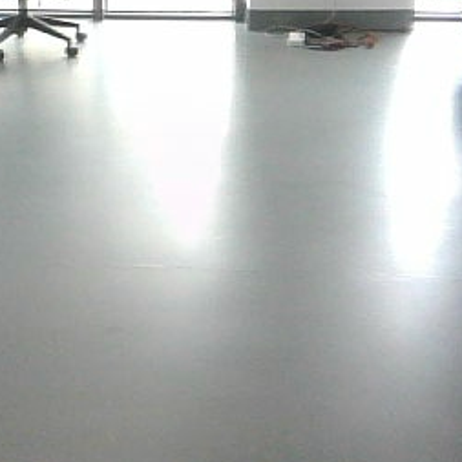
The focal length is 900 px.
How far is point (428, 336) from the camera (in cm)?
188.6
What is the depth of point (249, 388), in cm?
173.4
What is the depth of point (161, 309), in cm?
204.6
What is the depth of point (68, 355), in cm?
184.0
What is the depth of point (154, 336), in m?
1.96
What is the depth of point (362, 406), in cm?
167.1
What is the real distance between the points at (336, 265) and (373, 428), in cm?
70.6
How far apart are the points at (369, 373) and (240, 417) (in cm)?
30.8
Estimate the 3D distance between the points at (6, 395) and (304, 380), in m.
0.58
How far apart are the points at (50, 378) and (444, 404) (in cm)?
75.8
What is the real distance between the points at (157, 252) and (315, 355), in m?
0.59
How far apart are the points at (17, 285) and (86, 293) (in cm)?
19.9
